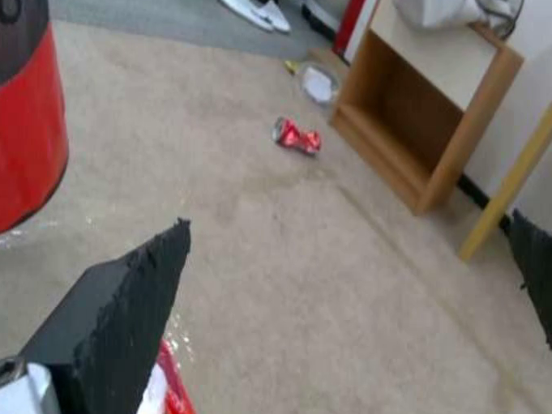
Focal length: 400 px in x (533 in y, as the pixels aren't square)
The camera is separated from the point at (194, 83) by 114 centimeters.
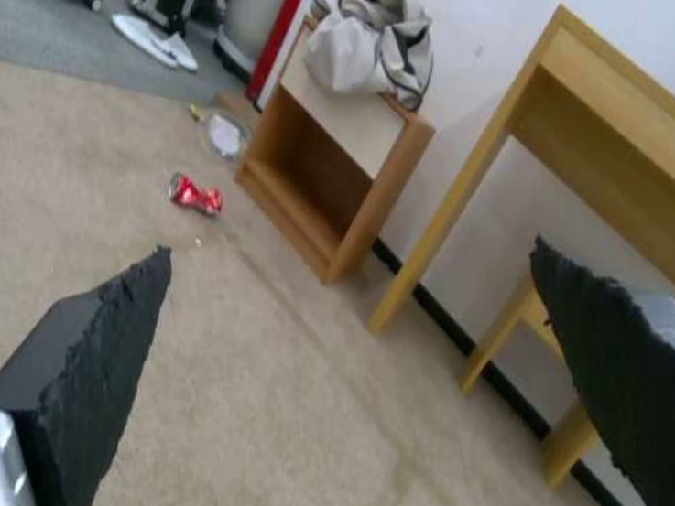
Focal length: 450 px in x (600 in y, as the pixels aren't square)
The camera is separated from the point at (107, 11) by 171 centimeters.
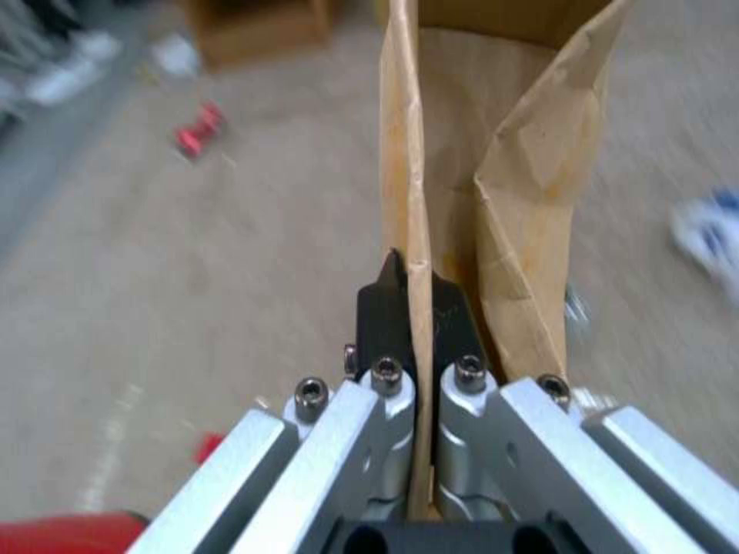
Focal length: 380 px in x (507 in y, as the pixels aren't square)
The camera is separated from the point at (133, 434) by 61 centimeters.
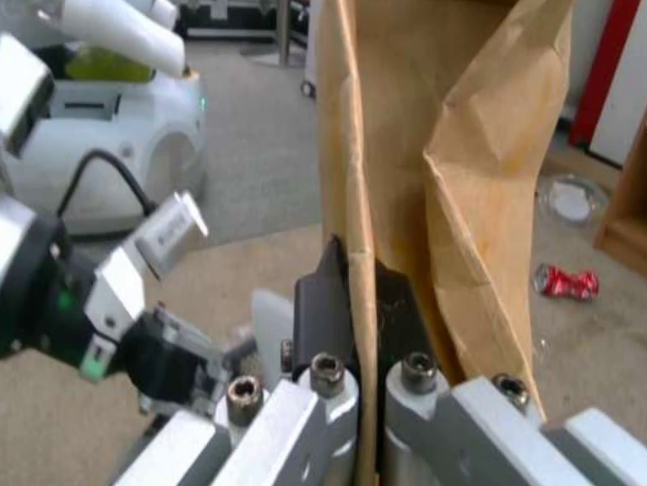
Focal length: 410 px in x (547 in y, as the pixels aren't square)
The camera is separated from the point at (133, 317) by 23 centimeters.
